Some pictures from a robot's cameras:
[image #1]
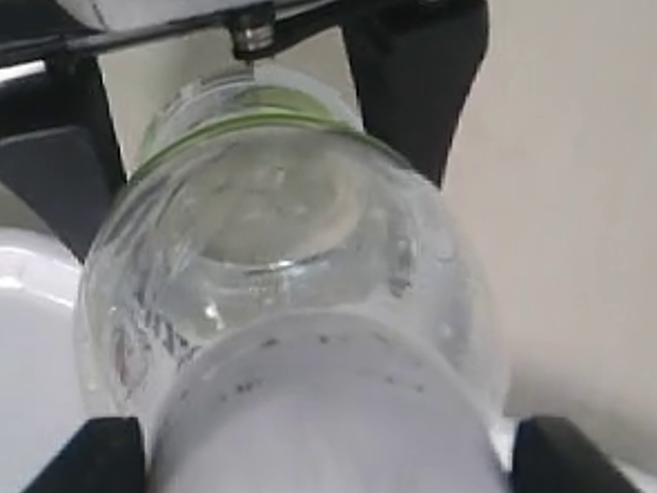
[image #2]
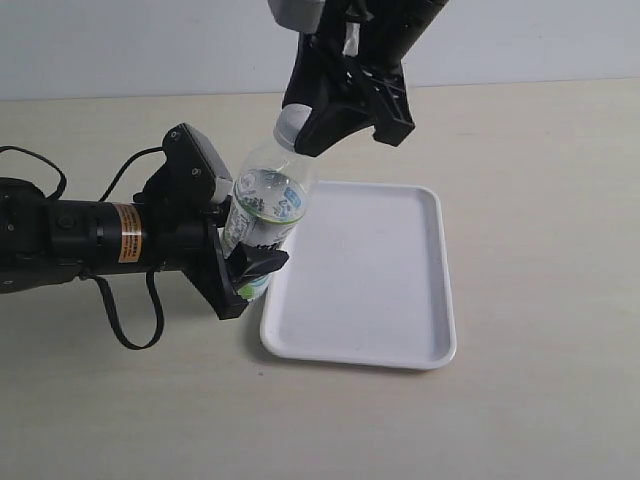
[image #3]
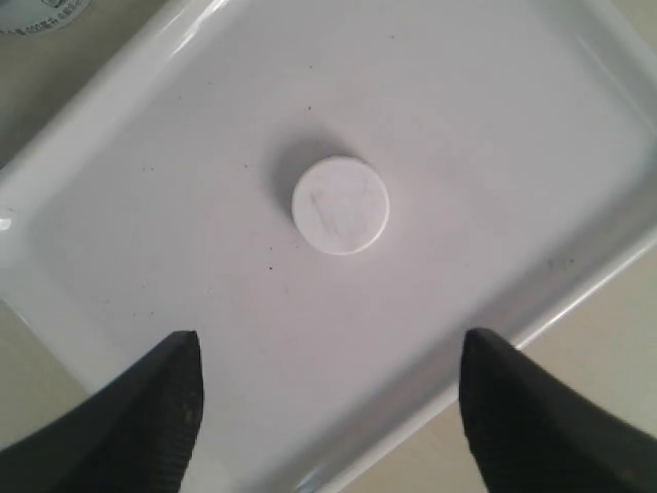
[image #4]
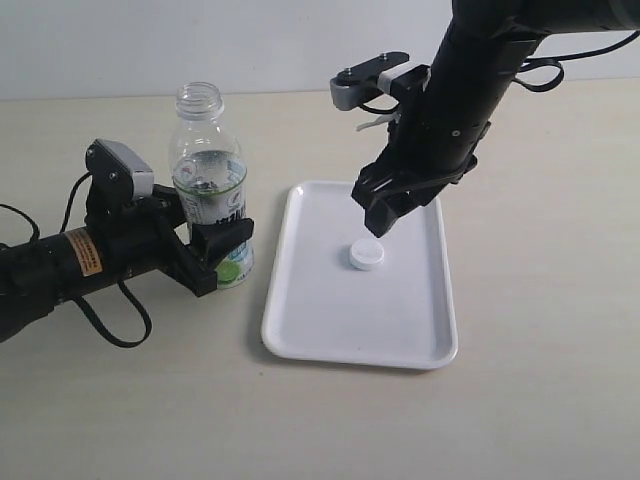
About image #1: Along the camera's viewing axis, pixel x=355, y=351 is 10.9 cm out.
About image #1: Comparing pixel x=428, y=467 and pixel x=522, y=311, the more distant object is pixel x=522, y=311.
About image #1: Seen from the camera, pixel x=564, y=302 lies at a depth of 36.2 cm.
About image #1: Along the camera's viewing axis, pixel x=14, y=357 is 32.1 cm out.
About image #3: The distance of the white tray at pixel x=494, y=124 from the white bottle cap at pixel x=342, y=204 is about 7.0 cm.
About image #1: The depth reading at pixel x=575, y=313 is 36.2 cm.
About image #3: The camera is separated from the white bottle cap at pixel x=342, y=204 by 20.6 cm.
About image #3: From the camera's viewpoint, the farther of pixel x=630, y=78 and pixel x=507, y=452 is pixel x=630, y=78.
